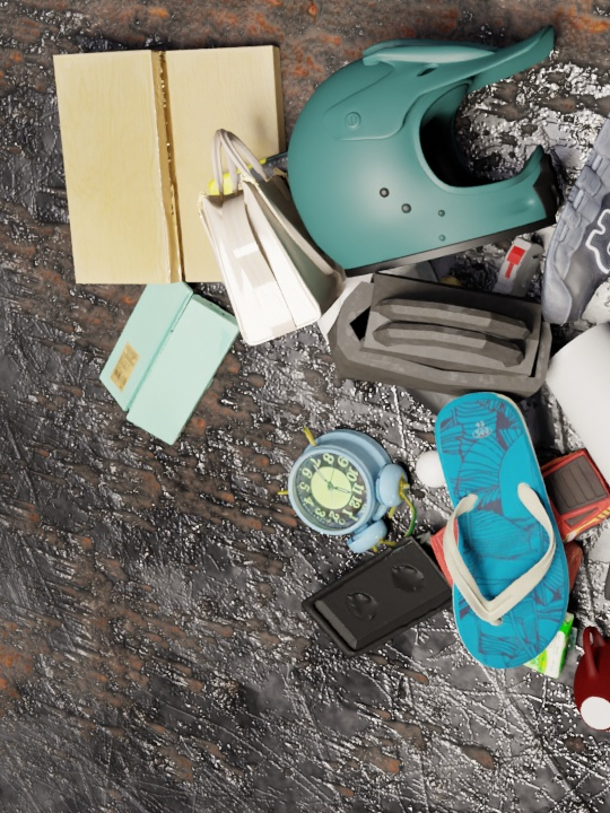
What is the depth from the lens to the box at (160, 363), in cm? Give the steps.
Edge pixels: (200, 296), (128, 421)
True size across the view ≈ 17.1 cm
Size in pixels = √((200 − 128)² + (421 − 296)²) = 144 px
Focal length ≈ 1040 px
Distance from the camera = focal length × true size ÷ size in pixels = 1040 × 17.1 ÷ 144 = 123.5 cm
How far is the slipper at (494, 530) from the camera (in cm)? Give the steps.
Edge pixels: (473, 393), (522, 666)
True size across the view ≈ 26.3 cm
Size in pixels = √((522 − 473)² + (666 − 393)²) = 277 px
Distance from the camera = focal length × true size ÷ size in pixels = 1040 × 26.3 ÷ 277 = 98.7 cm
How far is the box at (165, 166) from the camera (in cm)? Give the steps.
Edge pixels: (168, 50), (168, 283)
True size across the view ≈ 25.5 cm
Size in pixels = 283 − 50 = 233 px
Distance from the camera = focal length × true size ÷ size in pixels = 1040 × 25.5 ÷ 233 = 113.8 cm
